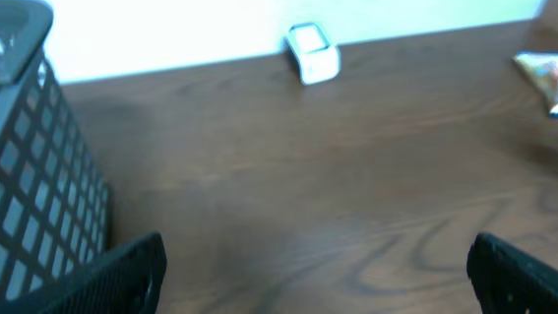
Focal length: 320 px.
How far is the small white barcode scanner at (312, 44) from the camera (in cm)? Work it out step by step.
True span ~ 13.0 cm
Edges: (305, 24), (325, 80)
Apparent span = sqrt((325 - 305)**2 + (80 - 24)**2) = 59 px
Distance from the camera = focal length * true span / apparent span = 320 * 13.0 / 59 = 70.5 cm
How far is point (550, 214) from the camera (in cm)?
48.5
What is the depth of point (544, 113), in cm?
66.1
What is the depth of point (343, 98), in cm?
66.3
